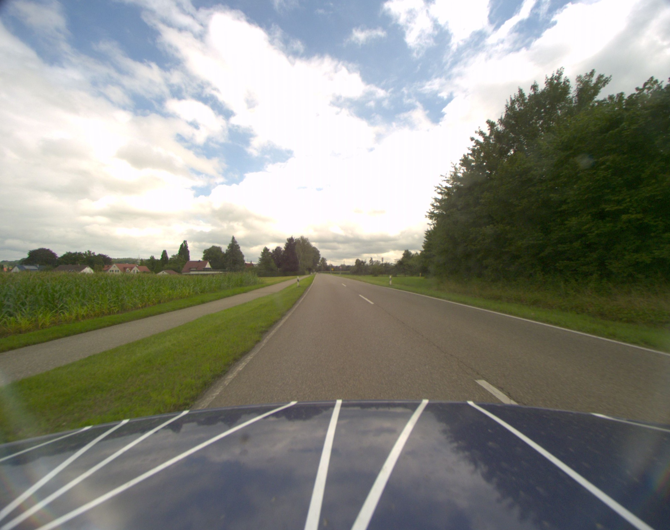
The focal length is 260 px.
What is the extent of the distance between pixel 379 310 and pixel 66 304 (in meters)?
12.4

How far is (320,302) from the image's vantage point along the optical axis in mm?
13028

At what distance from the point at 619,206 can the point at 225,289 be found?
24265 mm

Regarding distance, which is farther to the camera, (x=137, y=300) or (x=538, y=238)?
(x=137, y=300)

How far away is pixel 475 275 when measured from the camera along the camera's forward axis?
18.2 meters

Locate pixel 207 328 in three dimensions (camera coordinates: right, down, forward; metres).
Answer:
(-4.08, 2.06, 8.21)

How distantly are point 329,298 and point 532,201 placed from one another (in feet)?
35.2

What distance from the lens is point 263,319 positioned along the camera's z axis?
8.68 meters

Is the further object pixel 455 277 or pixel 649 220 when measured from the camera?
pixel 455 277

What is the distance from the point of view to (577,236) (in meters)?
9.72

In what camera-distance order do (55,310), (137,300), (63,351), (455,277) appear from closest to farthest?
(63,351) < (55,310) < (137,300) < (455,277)

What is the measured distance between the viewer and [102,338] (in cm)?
758

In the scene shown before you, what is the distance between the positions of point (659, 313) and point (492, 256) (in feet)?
32.5

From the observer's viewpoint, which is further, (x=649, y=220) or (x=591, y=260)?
(x=591, y=260)

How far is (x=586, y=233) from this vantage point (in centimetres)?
932

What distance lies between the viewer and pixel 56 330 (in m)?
8.21

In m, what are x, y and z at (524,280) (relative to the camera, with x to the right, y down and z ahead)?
(9.90, 0.86, 13.13)

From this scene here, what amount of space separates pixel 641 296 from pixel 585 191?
3676mm

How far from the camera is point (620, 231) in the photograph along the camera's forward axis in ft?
25.2

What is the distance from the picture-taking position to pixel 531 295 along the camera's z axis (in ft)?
37.7

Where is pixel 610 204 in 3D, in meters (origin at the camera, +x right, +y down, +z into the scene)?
(9.46, -2.06, 8.63)

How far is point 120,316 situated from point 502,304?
1637cm

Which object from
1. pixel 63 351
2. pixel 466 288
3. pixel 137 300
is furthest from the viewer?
pixel 466 288
